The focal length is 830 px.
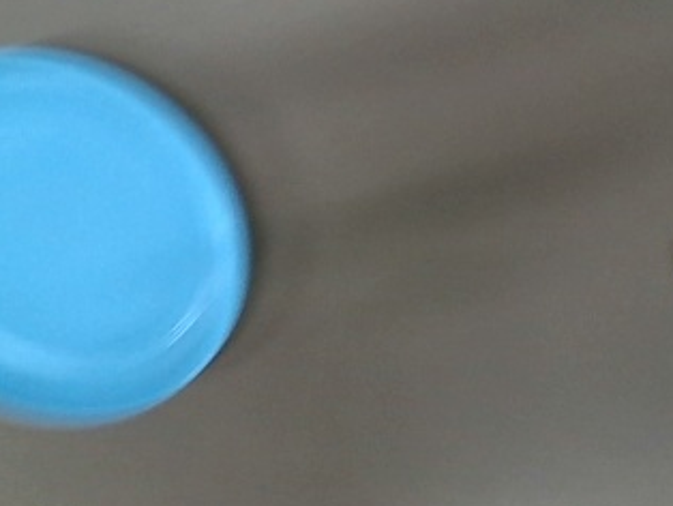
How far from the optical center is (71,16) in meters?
0.389

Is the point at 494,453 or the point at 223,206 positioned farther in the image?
the point at 494,453

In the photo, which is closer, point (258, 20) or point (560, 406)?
point (258, 20)

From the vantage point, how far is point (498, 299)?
1.438 feet

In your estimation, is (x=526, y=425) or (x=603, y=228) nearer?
(x=603, y=228)

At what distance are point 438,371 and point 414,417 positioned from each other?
32mm

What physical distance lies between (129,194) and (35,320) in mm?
92

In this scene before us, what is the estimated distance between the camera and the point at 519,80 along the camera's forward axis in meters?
0.390

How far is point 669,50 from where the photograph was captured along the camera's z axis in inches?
14.98

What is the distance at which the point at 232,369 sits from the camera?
464 mm

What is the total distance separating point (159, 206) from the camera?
16.49 inches

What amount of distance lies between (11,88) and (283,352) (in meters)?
0.192

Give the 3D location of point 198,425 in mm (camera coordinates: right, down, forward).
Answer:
(-78, 98, 480)

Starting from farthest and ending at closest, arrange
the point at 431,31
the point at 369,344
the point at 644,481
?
the point at 644,481
the point at 369,344
the point at 431,31

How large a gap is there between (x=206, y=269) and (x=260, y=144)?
7.0 centimetres

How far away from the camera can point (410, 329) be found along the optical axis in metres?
0.448

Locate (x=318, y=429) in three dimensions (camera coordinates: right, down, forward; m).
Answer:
(-0.010, 0.100, 0.478)

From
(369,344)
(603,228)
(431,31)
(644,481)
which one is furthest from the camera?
(644,481)

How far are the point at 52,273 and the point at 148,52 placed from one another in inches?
5.05

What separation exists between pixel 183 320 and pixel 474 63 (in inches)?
7.83

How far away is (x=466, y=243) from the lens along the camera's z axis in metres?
0.426

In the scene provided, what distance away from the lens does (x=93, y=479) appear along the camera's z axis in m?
0.500

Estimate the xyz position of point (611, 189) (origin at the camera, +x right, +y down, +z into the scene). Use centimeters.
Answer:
(13.9, -3.2, 41.1)
